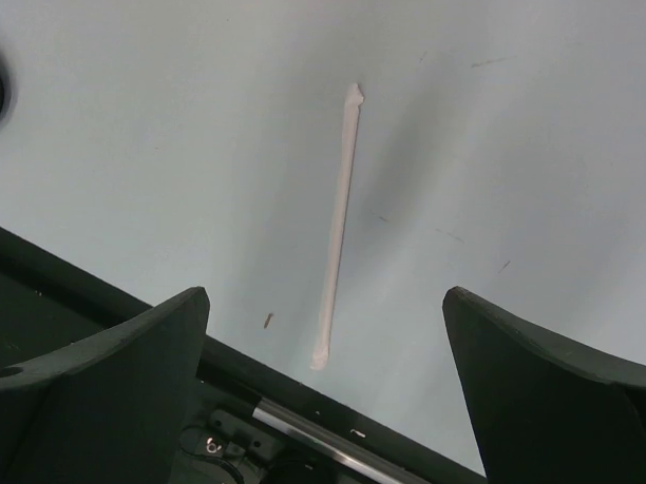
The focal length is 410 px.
> Now find how far pixel 589,12 is from pixel 26,199. I need it in cm. Reply in plain English.
roughly 49.2 centimeters
> Now find how far pixel 626,388 is from pixel 32,68. I need it in cm. Reply in plain English.
roughly 46.2 centimeters
> Now find how far pixel 26,429 is from pixel 525,108. I need it in cm. Reply in plain English.
roughly 34.2 centimeters
> What's the z-distance of pixel 627,233 from the camera in cm? Reply in plain English.
Somewhere near 31.0 centimeters.
> the depth at pixel 26,199 in cm? Reply in plain English.
Around 38.3 centimeters.
> Can you tell how far pixel 525,108 is from the camera in cm? Reply in plain English.
The depth is 30.9 centimeters.
> which one is more distant pixel 626,388 or pixel 32,68
Reply in plain English.
The farther one is pixel 32,68.
